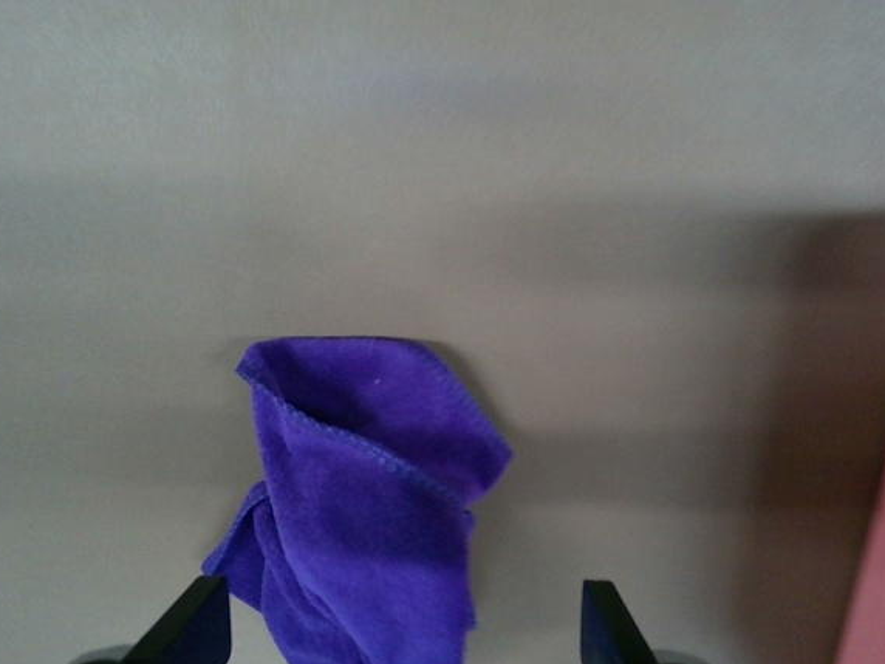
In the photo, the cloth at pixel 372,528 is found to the left of the gripper.
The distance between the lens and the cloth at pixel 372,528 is 0.192 meters.
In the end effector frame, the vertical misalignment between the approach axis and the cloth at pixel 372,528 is 0.007 meters up.
